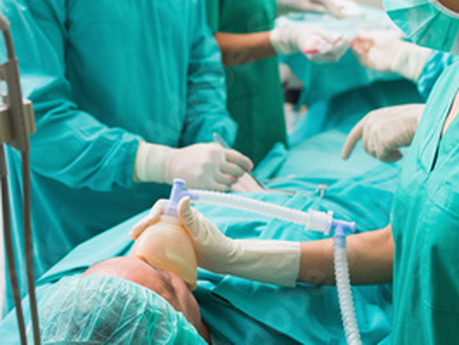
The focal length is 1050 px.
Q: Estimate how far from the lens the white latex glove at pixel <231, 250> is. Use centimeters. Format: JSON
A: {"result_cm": 142}
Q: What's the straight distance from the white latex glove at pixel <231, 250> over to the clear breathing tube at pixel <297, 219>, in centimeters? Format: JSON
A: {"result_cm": 10}
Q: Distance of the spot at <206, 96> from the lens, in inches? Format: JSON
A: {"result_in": 72}
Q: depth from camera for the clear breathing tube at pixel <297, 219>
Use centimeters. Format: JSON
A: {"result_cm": 145}
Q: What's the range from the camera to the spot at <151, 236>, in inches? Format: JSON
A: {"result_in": 55}
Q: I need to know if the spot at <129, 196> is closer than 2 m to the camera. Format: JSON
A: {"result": true}
